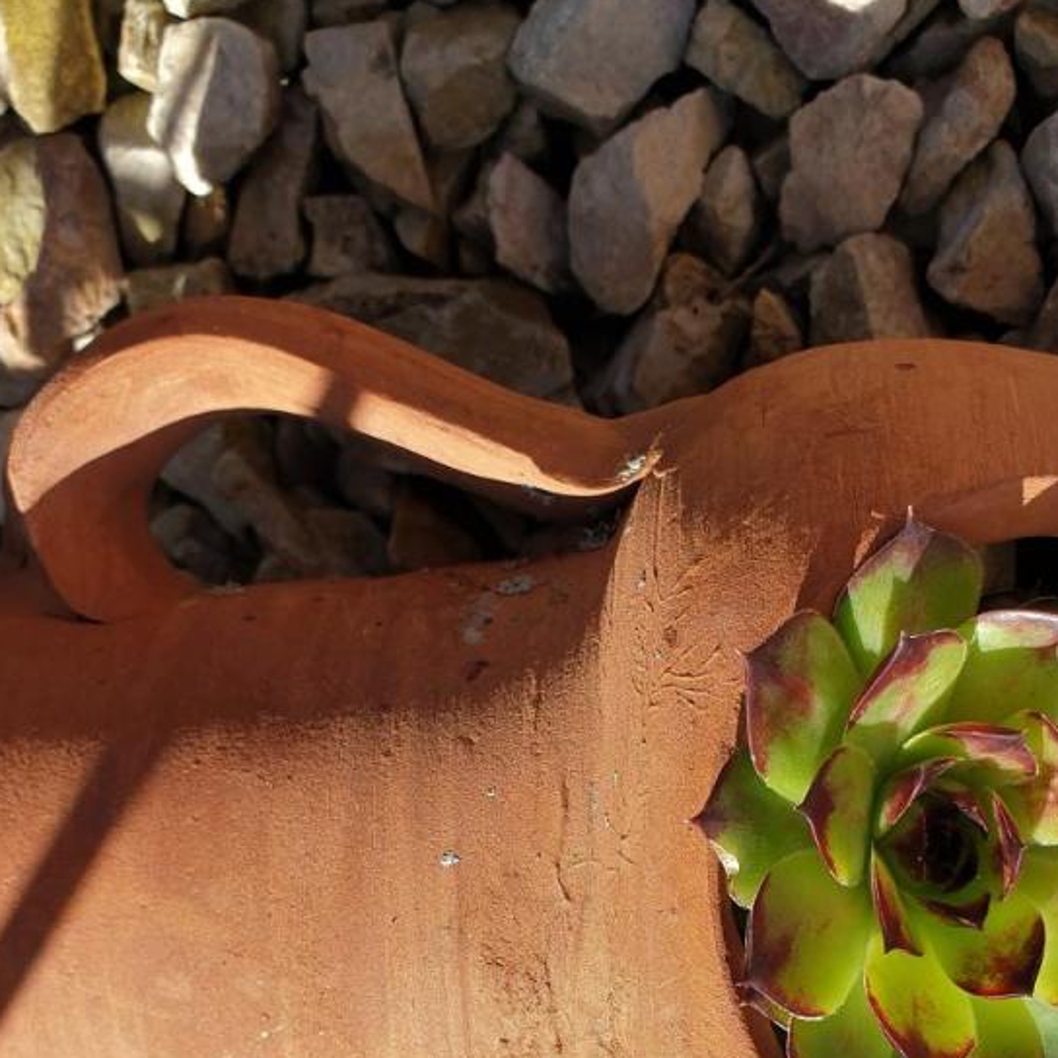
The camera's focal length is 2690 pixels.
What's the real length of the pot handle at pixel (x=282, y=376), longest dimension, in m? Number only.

0.093

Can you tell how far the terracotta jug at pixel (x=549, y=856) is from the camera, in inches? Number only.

14.3

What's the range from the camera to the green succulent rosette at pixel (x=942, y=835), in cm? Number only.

34.9

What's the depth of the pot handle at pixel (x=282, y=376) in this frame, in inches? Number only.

15.3

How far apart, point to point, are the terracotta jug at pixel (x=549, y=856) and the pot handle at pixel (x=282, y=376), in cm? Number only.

8.4

